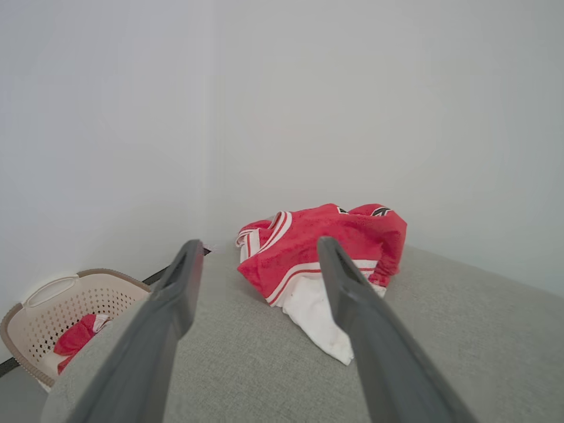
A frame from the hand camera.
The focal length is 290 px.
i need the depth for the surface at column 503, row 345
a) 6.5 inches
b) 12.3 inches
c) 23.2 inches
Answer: b
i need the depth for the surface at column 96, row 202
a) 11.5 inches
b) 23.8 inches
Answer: b
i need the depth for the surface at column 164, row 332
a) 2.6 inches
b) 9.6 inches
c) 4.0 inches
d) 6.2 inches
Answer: a
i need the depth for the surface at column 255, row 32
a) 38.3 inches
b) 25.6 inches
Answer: b
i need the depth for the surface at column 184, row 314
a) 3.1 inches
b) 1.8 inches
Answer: a
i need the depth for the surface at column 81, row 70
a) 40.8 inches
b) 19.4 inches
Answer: b
